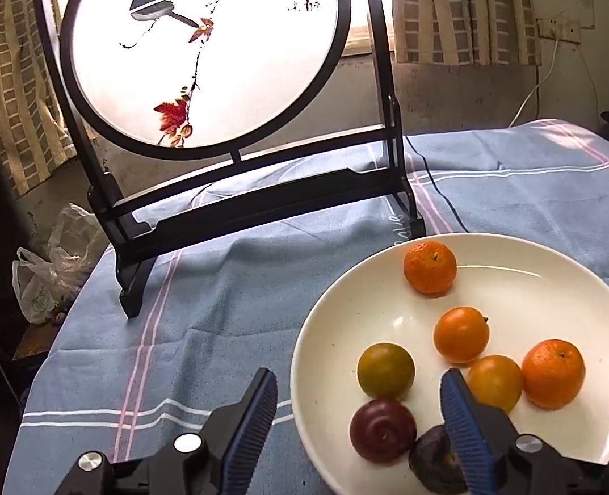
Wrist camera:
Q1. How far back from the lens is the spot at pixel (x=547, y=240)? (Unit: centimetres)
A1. About 30.4 centimetres from the camera.

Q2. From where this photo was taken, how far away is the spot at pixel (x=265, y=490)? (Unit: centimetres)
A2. 18.2 centimetres.

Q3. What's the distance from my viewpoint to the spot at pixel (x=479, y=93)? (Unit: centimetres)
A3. 93.3 centimetres, roughly.

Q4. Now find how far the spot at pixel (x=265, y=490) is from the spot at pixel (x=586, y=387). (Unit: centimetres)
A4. It comes to 23.0 centimetres.

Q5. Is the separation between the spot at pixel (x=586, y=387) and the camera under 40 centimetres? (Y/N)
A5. Y

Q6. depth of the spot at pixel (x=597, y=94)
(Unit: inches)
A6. The depth is 32.9 inches.

